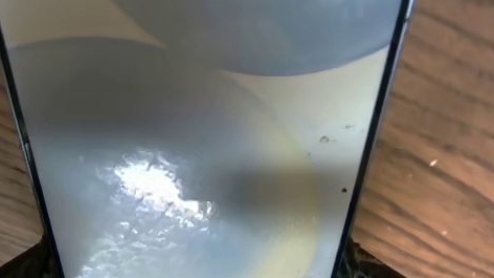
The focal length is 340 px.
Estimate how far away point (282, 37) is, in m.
0.061
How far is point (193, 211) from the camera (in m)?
0.079
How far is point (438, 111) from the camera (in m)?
0.080
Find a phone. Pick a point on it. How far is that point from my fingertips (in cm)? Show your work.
Where the fingertips would meet: pixel (200, 259), depth ≈ 9.5 cm
Phone: pixel (194, 139), depth ≈ 7.0 cm
Ahead = object depth − fingertip depth = 7.0 − 9.5 = -2.5 cm
Right of the fingertips ≈ -0.1 cm
Down from the fingertips ≈ -3.4 cm
Total distance = √(ahead² + right² + down²) = √((-2.5)² + (-0.1)² + (-3.4)²) = 4.2 cm
